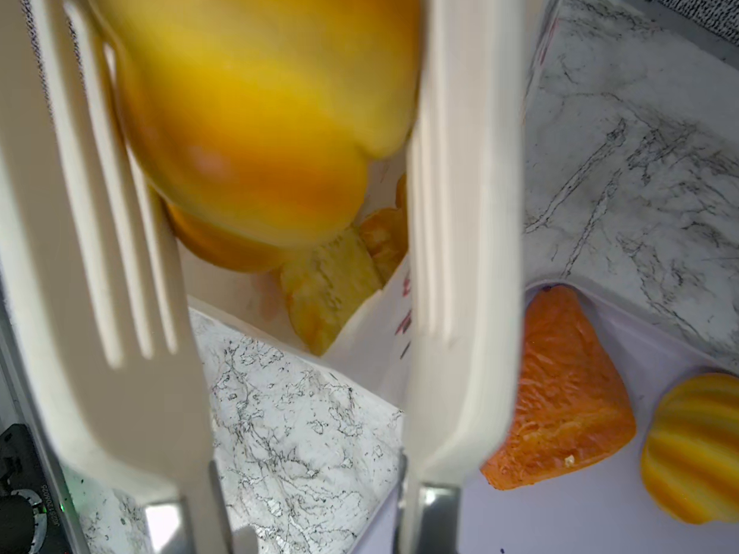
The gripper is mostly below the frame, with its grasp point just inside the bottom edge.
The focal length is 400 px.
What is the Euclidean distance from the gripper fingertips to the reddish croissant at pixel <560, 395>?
9.3 inches
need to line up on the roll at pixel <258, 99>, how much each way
0.3 inches to the left; 3.5 inches up
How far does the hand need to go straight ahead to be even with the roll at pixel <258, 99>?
0.5 inches
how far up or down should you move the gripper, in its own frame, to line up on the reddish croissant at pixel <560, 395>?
3.0 inches down
